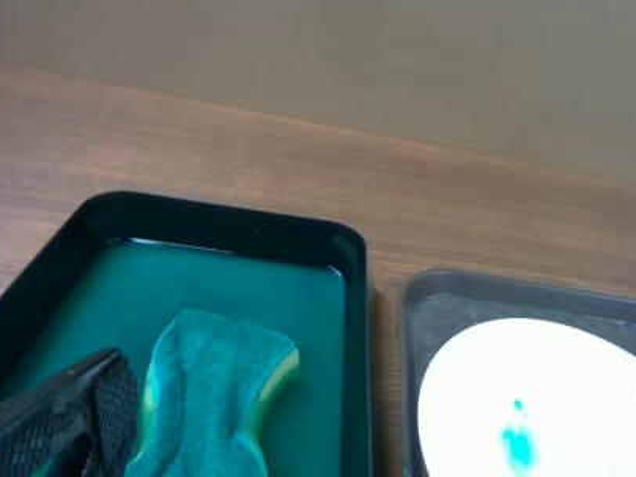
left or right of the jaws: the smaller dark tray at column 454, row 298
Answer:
Right
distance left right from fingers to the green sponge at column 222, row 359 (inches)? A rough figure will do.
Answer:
3 in to the left
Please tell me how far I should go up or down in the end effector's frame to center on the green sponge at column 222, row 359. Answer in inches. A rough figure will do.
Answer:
4 in down
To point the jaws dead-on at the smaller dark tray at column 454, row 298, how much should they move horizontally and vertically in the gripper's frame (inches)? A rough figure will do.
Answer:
2 in to the right, 7 in down
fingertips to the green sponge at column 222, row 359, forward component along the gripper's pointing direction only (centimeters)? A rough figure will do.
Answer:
12 cm
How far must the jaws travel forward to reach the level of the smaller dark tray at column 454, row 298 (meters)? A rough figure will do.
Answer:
0.24 m
